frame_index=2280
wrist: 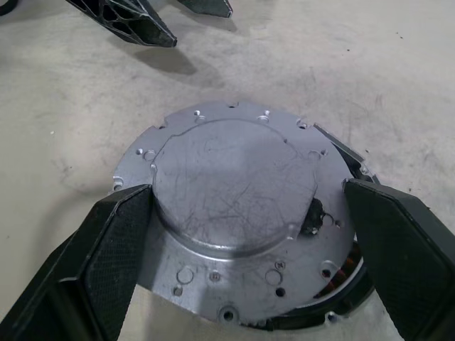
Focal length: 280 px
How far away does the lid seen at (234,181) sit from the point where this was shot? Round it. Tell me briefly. The lid seen at (234,181) sits about 10 cm away.
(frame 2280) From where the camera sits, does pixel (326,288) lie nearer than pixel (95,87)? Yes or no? Yes
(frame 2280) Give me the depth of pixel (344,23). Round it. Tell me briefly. The depth is 23 cm.
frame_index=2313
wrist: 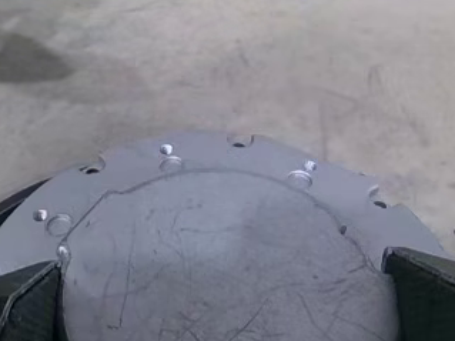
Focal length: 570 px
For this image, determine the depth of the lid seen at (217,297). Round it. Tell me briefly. Somewhere near 9 cm.
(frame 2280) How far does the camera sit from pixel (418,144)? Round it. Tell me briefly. Pixel (418,144) sits about 16 cm away.
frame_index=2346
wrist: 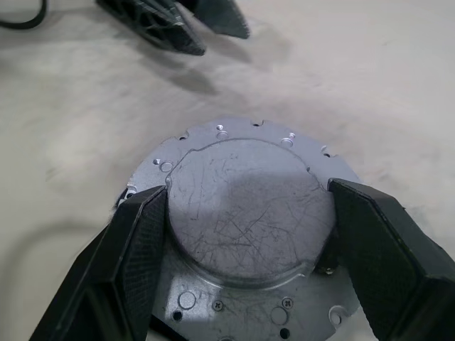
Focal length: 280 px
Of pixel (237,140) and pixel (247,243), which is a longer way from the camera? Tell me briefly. Pixel (237,140) is further.
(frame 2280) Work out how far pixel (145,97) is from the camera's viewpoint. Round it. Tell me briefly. Looks like 17 cm.
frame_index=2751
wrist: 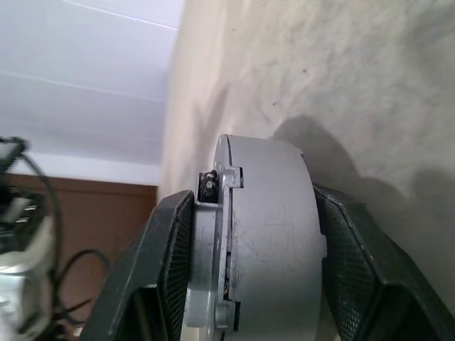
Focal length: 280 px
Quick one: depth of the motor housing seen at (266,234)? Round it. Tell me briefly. It's roughly 7 cm from the lens.
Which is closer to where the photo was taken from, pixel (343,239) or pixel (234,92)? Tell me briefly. Pixel (343,239) is closer.
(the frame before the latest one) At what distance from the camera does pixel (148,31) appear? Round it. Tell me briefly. That's 17 cm.
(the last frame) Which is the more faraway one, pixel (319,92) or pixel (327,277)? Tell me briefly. Pixel (319,92) is more distant.
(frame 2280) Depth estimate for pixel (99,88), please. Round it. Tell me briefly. Looks like 18 cm.
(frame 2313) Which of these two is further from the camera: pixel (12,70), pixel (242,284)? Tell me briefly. That's pixel (12,70).
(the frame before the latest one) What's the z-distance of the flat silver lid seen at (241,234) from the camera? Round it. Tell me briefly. The depth is 9 cm.
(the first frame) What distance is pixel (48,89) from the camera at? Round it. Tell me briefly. That's 17 cm.
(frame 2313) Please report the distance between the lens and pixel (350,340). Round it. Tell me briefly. About 9 cm.
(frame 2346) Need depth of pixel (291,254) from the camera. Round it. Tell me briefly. Roughly 9 cm.
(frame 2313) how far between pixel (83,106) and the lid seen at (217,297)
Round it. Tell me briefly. 11 cm
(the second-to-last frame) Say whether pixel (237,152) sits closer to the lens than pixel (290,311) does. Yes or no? No
